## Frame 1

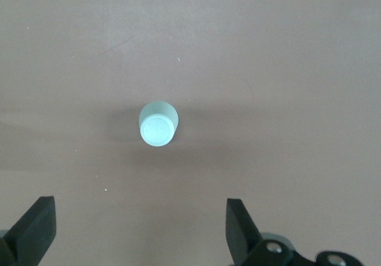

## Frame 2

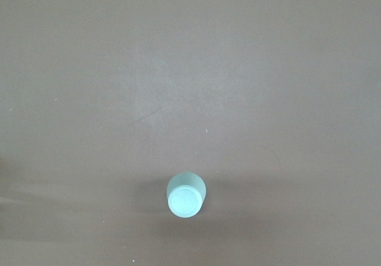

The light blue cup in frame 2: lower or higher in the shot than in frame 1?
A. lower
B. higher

A

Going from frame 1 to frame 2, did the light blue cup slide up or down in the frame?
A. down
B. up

A

